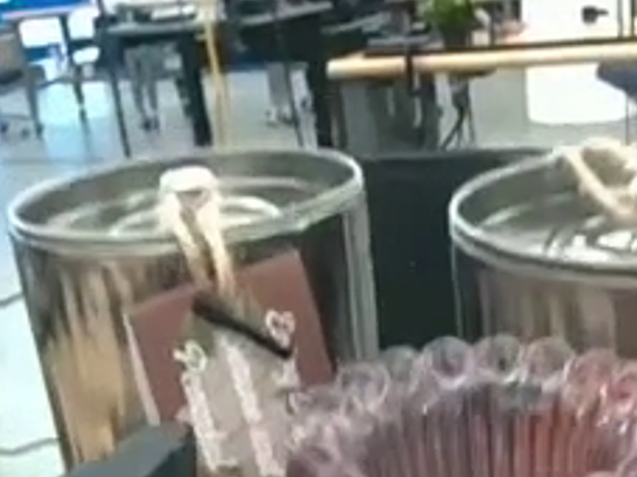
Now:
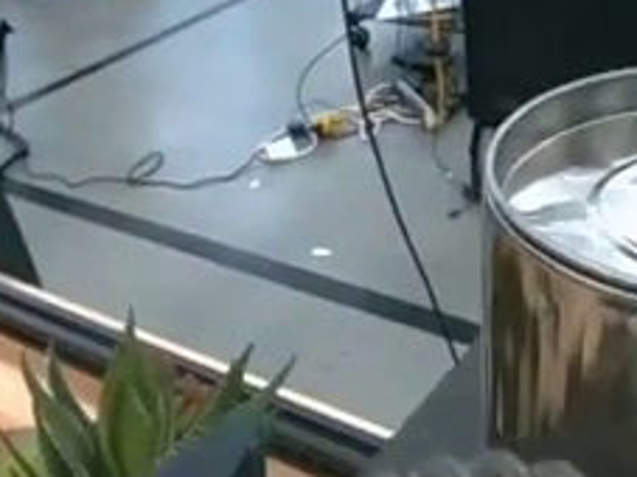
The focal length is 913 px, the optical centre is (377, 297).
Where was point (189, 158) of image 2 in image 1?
[18, 423]
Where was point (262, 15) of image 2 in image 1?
hidden
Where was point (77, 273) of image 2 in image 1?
out of view
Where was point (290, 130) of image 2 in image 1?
hidden
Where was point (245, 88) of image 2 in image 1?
hidden
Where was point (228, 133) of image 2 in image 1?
hidden
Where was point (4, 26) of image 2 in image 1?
out of view
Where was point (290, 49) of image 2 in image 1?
hidden
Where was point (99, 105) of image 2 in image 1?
out of view
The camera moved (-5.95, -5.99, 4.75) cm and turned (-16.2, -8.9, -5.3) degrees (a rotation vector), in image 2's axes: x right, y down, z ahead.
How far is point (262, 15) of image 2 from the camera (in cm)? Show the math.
Match in image 1: hidden, so can't triangulate
Depth by eye ~ 350.6 cm
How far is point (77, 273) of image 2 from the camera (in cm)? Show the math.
Match in image 1: out of view, so can't triangulate
Depth by eye ~ 218.2 cm
